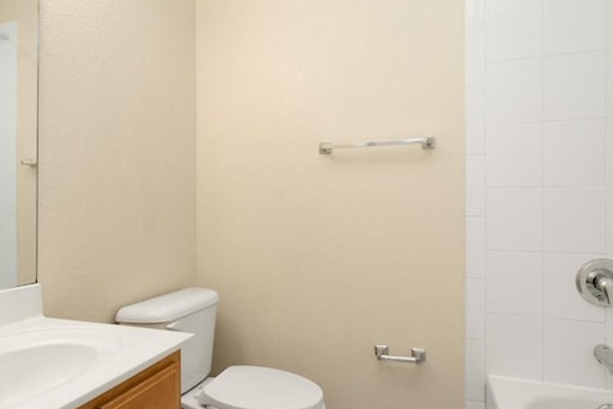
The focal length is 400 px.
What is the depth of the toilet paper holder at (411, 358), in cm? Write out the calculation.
Edge pixels: (373, 352), (426, 356)
Actual size ≈ 22.3 cm
Apparent size = √((426 − 373)² + (356 − 352)²) = 53 px
Distance from the camera = focal length × actual size ÷ apparent size = 400 × 22.3 ÷ 53 = 168.3 cm
